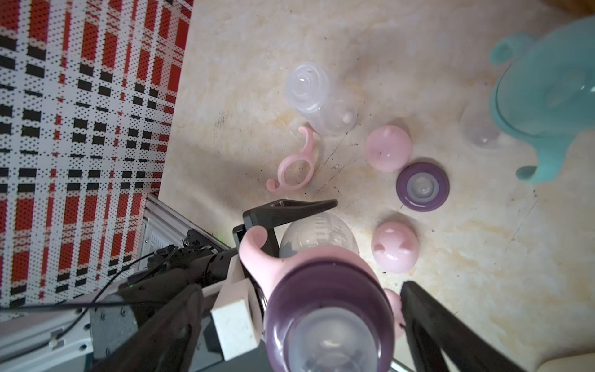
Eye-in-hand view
I need to center on the loose purple collar @ column 422, row 186. Shift left or right?
Answer: right
How far does the arm still need to advance before the fingertips are even with the loose purple collar @ column 422, row 186 in inches? Digits only.
Answer: 7.9
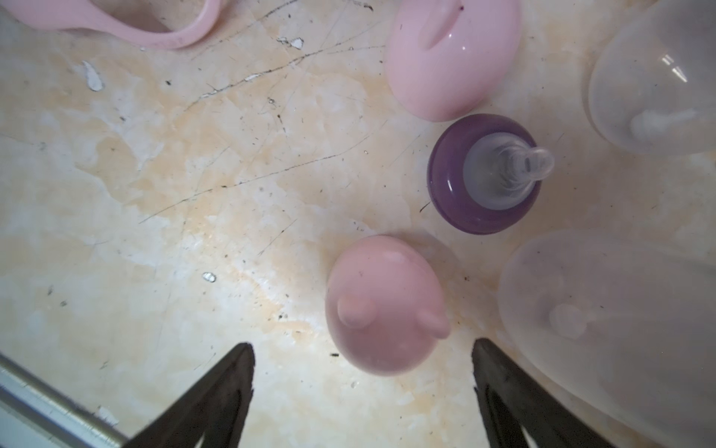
I need to center on the collar @ column 483, row 174. Shift left or right?
Answer: right
How far does the arm still need to advance before the fingertips are even with the collar @ column 483, row 174 in inches? Digits only.
Answer: 2.8
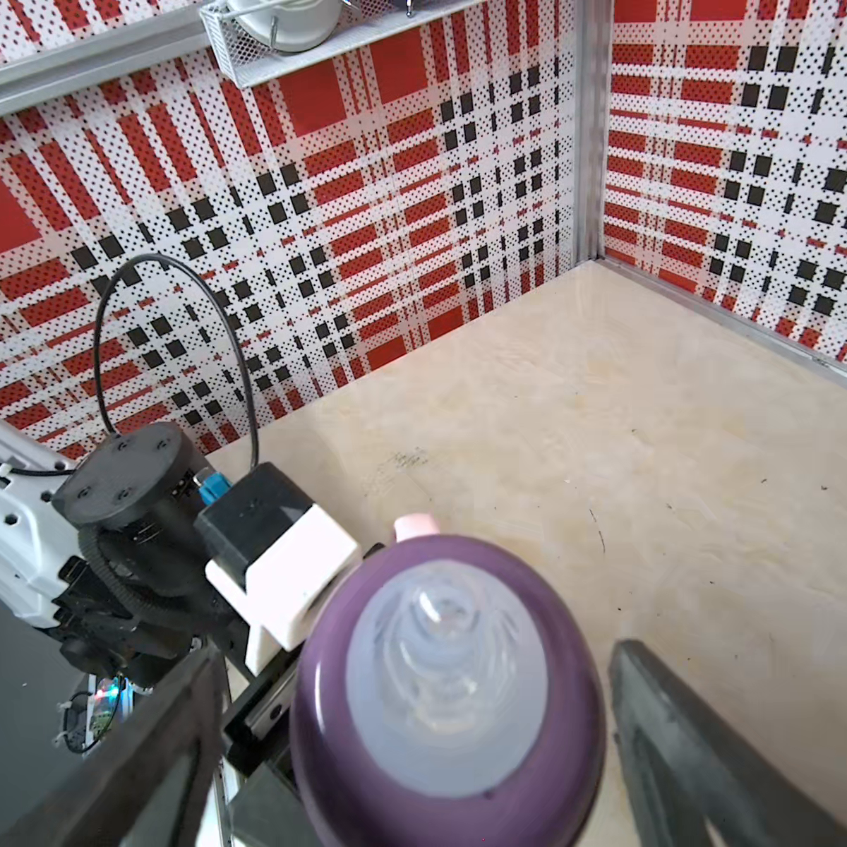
I need to center on the purple teat collar @ column 579, row 697. Shift left or right?
Answer: right
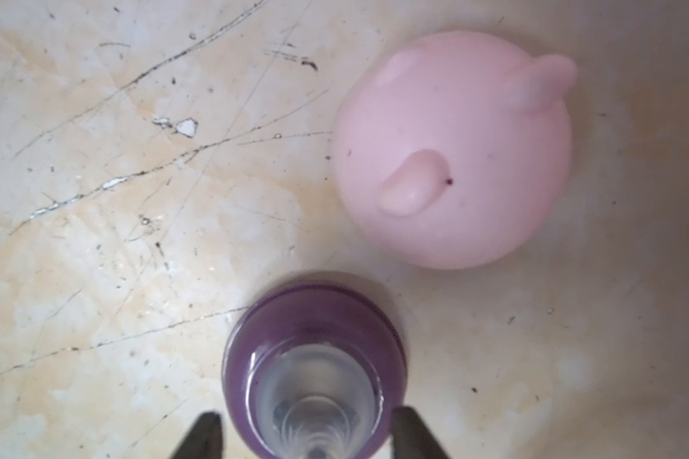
I need to center on the purple teat collar @ column 259, row 339. Shift left or right?
Answer: left
